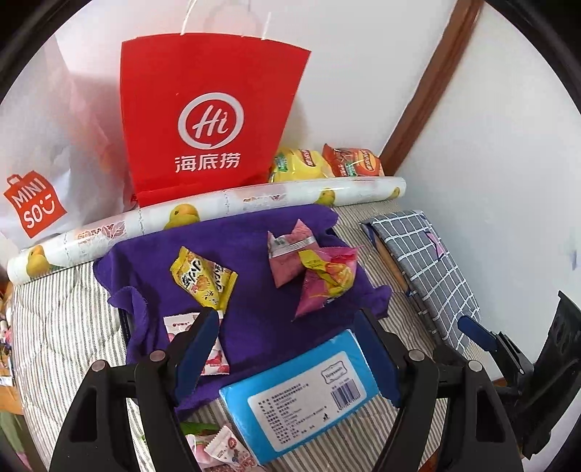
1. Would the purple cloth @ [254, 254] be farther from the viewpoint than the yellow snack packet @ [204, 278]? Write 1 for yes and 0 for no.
1
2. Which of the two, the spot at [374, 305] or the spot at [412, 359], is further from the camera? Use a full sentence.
Between the spot at [412, 359] and the spot at [374, 305], the one that lies farther from the camera is the spot at [374, 305].
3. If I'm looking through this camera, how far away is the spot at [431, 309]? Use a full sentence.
The distance between the lens and the spot at [431, 309] is 32.5 centimeters.
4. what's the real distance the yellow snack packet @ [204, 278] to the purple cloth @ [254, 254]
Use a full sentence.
In the real scene, the yellow snack packet @ [204, 278] and the purple cloth @ [254, 254] are separated by 10.2 centimeters, point to point.
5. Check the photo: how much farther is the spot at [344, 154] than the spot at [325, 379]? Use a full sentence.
The extra depth of the spot at [344, 154] over the spot at [325, 379] is 29.7 centimeters.
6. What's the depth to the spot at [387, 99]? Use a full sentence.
The distance from the camera to the spot at [387, 99] is 45.9 centimeters.
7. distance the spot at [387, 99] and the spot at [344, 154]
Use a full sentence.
The distance separating the spot at [387, 99] and the spot at [344, 154] is roughly 22.9 centimeters.
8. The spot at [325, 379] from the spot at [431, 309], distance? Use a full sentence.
The spot at [325, 379] and the spot at [431, 309] sit about 25.3 centimeters from each other.
